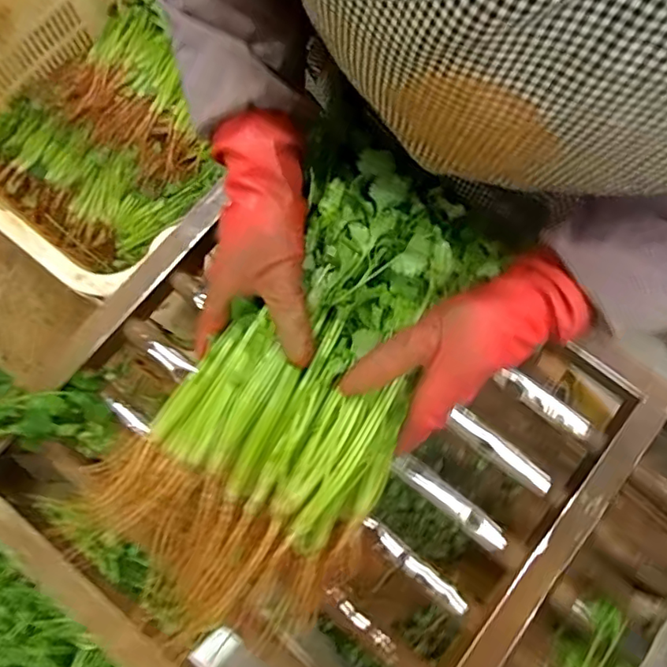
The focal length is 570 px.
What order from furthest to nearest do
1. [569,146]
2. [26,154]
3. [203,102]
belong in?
[26,154]
[203,102]
[569,146]

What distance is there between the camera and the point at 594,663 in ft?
1.411

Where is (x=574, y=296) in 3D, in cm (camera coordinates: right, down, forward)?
(13.8, -2.1, 32.4)

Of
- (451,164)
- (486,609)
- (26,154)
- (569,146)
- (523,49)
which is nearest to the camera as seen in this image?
(523,49)

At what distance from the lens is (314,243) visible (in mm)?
390

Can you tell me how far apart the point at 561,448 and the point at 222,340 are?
2.791 feet

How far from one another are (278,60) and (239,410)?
22.6cm

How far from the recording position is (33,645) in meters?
1.117

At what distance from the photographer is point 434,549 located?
1237 mm

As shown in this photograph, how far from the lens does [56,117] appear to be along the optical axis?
906 mm

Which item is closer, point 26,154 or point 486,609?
point 486,609

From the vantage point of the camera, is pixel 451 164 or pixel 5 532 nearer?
pixel 451 164

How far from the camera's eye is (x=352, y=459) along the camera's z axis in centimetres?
36.0

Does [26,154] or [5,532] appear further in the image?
[26,154]

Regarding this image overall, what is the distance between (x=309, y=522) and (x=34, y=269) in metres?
1.434

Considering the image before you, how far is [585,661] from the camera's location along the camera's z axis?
1.416 feet

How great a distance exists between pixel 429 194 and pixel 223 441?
235mm

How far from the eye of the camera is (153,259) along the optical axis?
0.511 meters

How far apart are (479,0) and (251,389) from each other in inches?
10.29

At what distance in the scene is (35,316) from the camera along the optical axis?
145.4 cm

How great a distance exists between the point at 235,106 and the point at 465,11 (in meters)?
0.192

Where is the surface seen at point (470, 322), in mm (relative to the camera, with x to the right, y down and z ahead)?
(83, -7, 343)

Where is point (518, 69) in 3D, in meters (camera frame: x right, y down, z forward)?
(0.069, -0.098, 0.211)
